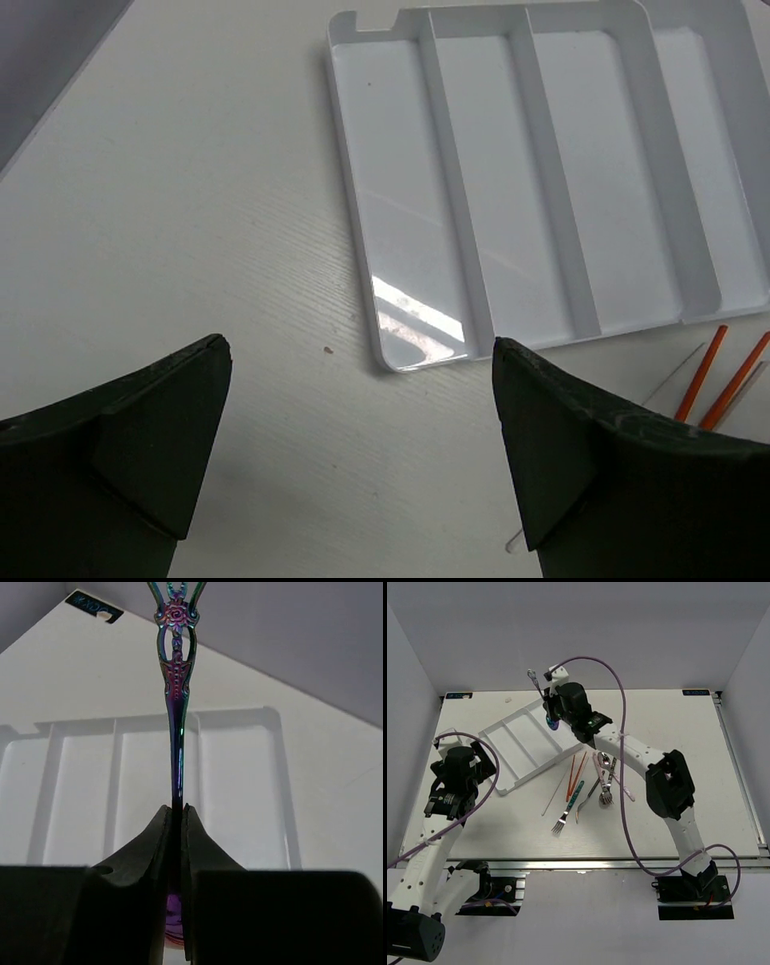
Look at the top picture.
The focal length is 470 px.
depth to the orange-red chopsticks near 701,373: 38.0 cm
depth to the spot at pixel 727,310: 39.1 cm
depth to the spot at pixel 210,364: 13.2 cm
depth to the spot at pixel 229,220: 33.8 cm
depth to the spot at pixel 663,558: 6.4 cm
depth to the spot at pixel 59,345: 30.7 cm
